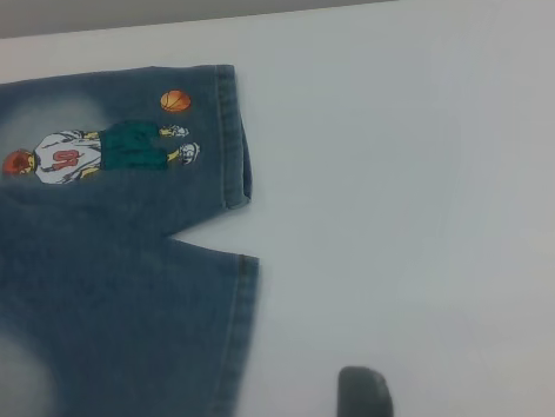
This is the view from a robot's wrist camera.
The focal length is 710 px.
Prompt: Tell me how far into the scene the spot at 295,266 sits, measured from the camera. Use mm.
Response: 521 millimeters.

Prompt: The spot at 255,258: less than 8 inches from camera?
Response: Nope.

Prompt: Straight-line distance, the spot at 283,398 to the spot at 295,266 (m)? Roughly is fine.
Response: 0.10 meters.

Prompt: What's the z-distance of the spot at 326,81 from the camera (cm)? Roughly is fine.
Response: 65 centimeters.

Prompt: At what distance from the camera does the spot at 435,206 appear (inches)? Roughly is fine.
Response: 21 inches.

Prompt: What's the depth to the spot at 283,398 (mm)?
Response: 455 millimeters.

